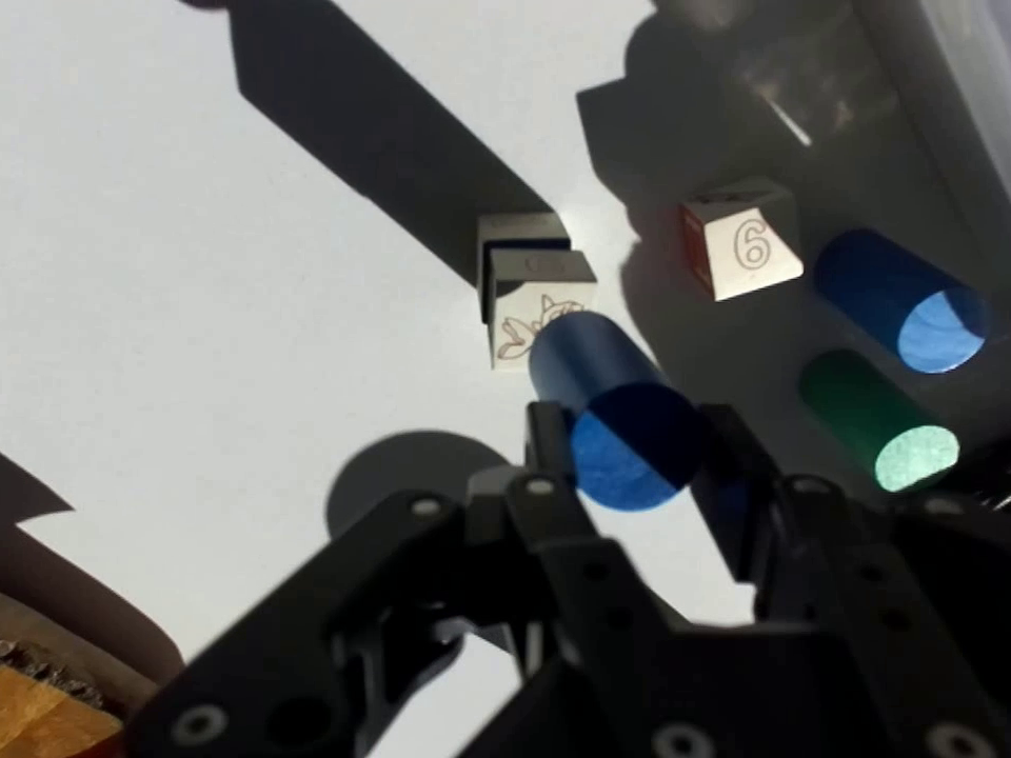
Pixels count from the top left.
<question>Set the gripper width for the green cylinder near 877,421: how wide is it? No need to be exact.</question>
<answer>27 millimetres</answer>
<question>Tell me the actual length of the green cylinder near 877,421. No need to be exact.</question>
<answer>63 millimetres</answer>
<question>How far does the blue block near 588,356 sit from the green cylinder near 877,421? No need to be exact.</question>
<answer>141 millimetres</answer>
